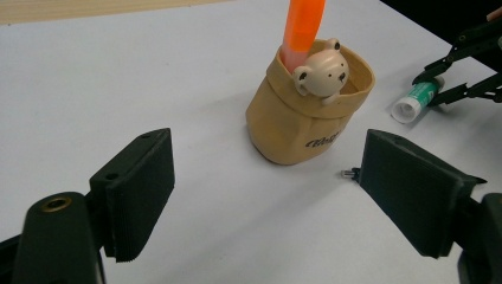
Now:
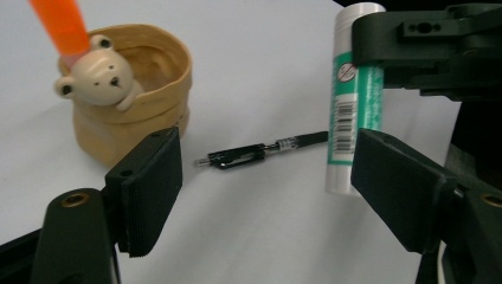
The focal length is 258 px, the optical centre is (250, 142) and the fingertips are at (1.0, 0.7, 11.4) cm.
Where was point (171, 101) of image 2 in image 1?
[352, 108]
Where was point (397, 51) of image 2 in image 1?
out of view
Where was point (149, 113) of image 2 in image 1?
[336, 113]
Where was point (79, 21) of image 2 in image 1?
[317, 28]
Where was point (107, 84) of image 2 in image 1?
[336, 77]
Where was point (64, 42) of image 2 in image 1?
[298, 41]
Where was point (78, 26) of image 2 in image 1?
[314, 31]
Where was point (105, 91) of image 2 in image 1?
[332, 83]
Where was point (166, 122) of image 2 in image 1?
[336, 127]
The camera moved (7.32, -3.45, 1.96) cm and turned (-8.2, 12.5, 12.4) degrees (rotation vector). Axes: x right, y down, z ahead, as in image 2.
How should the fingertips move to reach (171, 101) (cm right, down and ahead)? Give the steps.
Same point in image 1: (352, 108)
Lens distortion: small
Without the rotation = (352, 108) rotated by (8.2, -12.5, -12.4) degrees = (281, 58)
Shift in x = 281 - 171 = 110 px
Pixels from centre = 281 - 250 = 31 px
Depth = (focal length * move right - pixels from centre * move ahead) / shift = (258 * 7.32 - 31 * 1.96) / 110 = (1888.56 - 60.76) / 110 = 1827.8 / 110 = 16.6 cm
Right of the camera = (x - centre x) * depth / focal length = (171 - 250) * 16.6 / 258 = -5.1 cm
Down from the camera = (y - centre y) * depth / focal length = (101 - 142) * 16.6 / 258 = -2.6 cm
From the fingertips = (right, down, depth) - fingertips = (-5.1, -2.6, 16.6) - (1.0, 0.7, 11.4) = (-6.1, -3.3, 5.2) cm
Would the fingertips close on that exact spot? no
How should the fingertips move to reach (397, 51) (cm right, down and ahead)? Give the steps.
Same point in image 1: out of view, so can't triangulate
Estimated depth ≈ 11.9 cm
Right of the camera = (x - centre x) * depth / focal length = (397 - 250) * 11.9 / 258 = 6.8 cm
Down from the camera = (y - centre y) * depth / focal length = (51 - 142) * 11.9 / 258 = -4.2 cm
From the fingertips = (right, down, depth) - fingertips = (6.8, -4.2, 11.9) - (1.0, 0.7, 11.4) = (5.8, -4.9, 0.5) cm
Would the fingertips close on that exact spot? no
